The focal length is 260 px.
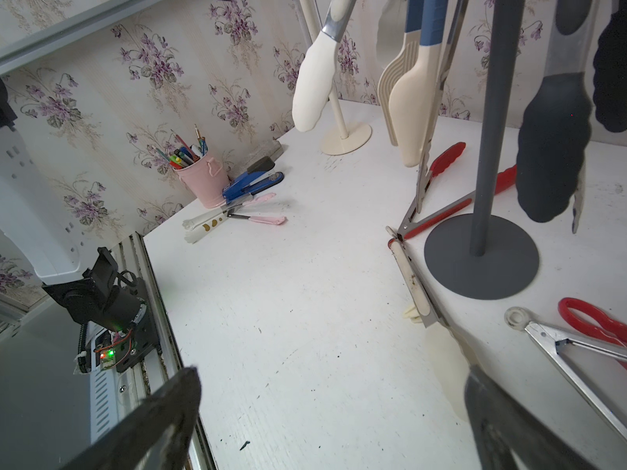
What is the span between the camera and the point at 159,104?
679 mm

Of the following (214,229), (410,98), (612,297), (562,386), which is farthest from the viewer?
(214,229)

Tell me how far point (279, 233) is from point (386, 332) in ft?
0.942

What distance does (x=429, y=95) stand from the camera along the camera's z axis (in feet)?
0.669

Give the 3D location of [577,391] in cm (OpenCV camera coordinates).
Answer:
(25.2, 14.0, 24.0)

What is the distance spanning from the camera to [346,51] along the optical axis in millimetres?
767

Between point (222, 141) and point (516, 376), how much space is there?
818 mm

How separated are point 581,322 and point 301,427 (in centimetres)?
31.8

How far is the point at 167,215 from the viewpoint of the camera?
791 mm

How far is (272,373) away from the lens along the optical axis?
1.179ft

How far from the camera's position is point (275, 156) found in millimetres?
740

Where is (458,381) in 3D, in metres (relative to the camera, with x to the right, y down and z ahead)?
(0.143, 0.134, 0.254)

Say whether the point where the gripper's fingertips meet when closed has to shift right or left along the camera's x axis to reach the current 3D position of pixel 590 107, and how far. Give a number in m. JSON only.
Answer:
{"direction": "right", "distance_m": 0.147}

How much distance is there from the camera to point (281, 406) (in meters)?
0.328

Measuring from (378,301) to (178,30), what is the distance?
0.734 meters

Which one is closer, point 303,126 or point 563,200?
point 563,200

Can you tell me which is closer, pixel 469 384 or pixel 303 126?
pixel 469 384

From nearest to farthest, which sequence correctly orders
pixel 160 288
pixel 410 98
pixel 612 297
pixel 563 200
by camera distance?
pixel 563 200 → pixel 410 98 → pixel 612 297 → pixel 160 288

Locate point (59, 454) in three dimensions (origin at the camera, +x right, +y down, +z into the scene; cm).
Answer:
(-35.8, 29.0, 39.5)

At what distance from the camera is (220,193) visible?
0.677 metres

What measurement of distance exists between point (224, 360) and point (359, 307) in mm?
212

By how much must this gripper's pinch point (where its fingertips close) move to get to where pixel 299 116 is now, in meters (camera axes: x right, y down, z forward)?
(-0.019, -0.160, 0.168)

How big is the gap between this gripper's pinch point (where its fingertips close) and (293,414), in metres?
0.270

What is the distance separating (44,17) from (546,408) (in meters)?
0.951

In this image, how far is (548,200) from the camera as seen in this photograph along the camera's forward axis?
17.4cm

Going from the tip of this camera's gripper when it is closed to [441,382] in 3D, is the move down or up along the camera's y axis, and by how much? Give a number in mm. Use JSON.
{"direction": "down", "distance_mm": 92}

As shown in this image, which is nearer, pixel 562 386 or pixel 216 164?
pixel 562 386
